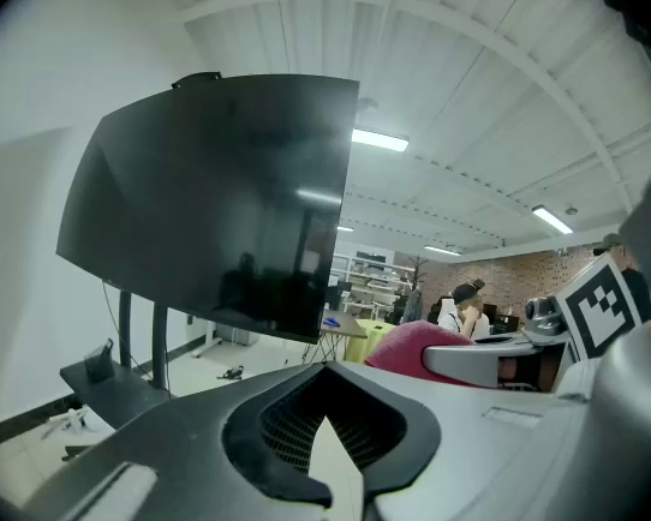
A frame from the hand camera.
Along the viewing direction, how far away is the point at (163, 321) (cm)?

48.3 centimetres

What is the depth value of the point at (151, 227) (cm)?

34.8 centimetres

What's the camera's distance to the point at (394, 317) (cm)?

387.7 centimetres

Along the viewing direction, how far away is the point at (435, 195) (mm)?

2795 millimetres

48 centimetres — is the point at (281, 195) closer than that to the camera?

yes

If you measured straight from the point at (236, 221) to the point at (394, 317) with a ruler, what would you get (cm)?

416.7 centimetres

